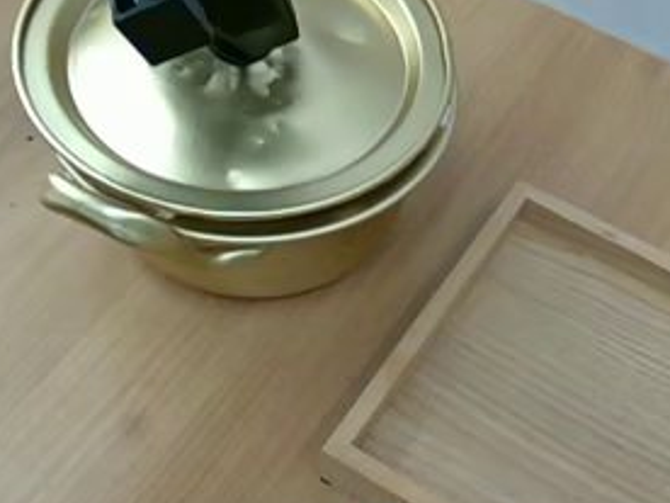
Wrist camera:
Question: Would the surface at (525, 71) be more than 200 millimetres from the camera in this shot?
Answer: Yes.

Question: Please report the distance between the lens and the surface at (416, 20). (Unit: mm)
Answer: It's about 406 millimetres away.

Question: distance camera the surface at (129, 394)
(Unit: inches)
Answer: 15.1 inches, roughly.

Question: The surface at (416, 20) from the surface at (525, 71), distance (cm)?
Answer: Around 11.5 centimetres.

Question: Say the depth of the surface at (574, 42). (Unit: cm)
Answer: It's 51.5 centimetres away.

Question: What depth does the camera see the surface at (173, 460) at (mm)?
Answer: Maybe 367 millimetres.

